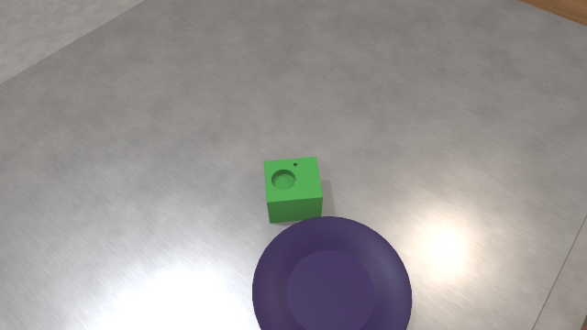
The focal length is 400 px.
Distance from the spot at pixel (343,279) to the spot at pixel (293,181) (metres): 0.130
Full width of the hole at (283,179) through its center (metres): 0.030
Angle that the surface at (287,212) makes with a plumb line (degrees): 0
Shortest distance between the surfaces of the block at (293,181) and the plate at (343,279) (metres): 0.007
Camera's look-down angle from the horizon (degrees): 55
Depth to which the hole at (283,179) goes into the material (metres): 0.011
